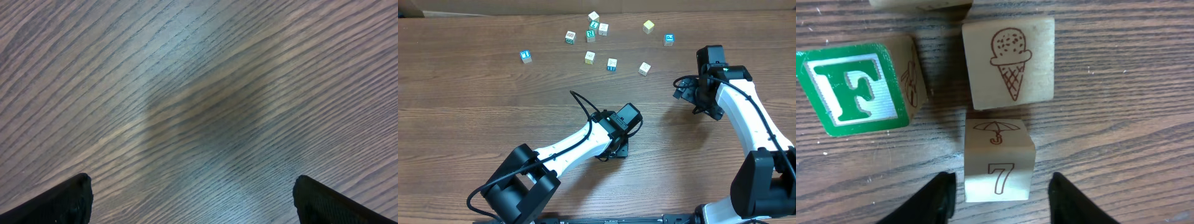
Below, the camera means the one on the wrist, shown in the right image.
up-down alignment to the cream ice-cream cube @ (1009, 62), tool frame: up 5.7 cm
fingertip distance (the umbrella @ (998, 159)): 1.8 cm
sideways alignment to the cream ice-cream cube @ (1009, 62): right 0.5 cm
